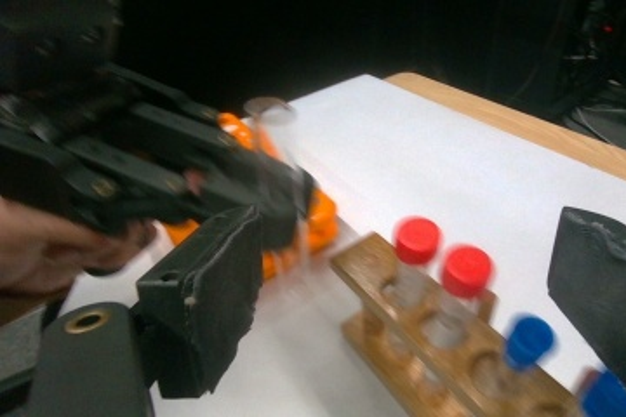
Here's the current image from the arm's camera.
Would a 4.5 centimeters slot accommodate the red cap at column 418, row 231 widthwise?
Yes
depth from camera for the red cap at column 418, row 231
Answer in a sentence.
The depth is 16.7 centimeters.
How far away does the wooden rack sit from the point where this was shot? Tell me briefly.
Estimated at 16.7 centimeters.
